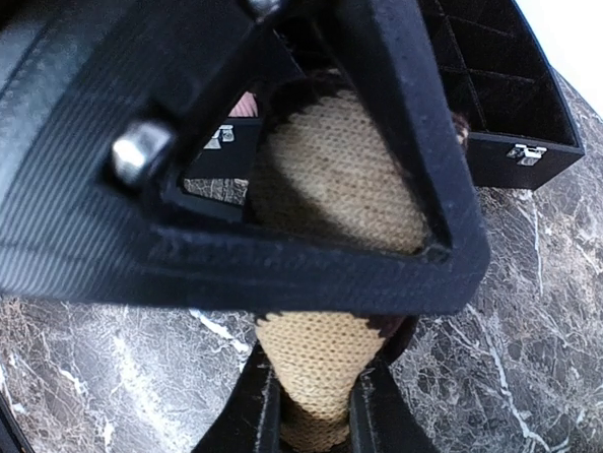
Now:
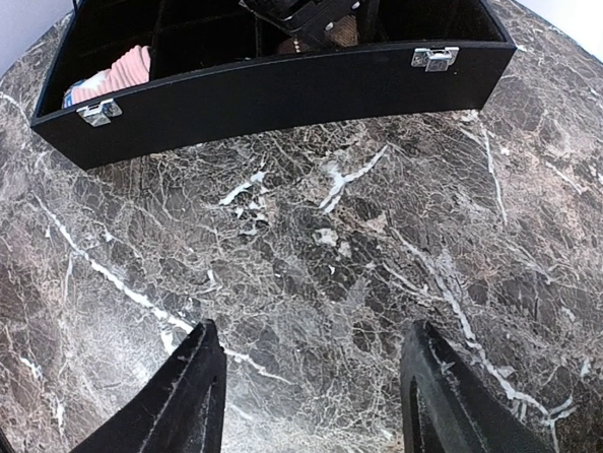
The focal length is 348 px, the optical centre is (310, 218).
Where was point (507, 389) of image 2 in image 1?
[524, 429]
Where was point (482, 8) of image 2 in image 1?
[562, 109]
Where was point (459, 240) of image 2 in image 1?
[506, 305]
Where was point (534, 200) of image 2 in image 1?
[564, 277]
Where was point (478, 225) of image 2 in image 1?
[522, 294]
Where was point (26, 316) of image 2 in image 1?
[72, 327]
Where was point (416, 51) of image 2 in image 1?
[516, 146]
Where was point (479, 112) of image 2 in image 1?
[533, 192]
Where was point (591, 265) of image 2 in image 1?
[596, 335]
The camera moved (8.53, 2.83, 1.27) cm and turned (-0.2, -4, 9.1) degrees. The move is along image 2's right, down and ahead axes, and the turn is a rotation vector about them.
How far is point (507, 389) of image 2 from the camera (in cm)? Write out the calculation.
Match in image 1: (524, 429)
Lens distortion: too large to triangulate
Estimated depth ≈ 19.0 cm
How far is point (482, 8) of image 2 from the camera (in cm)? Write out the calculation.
Match in image 1: (562, 109)
Lens distortion: too large to triangulate
Estimated depth ≈ 20.7 cm
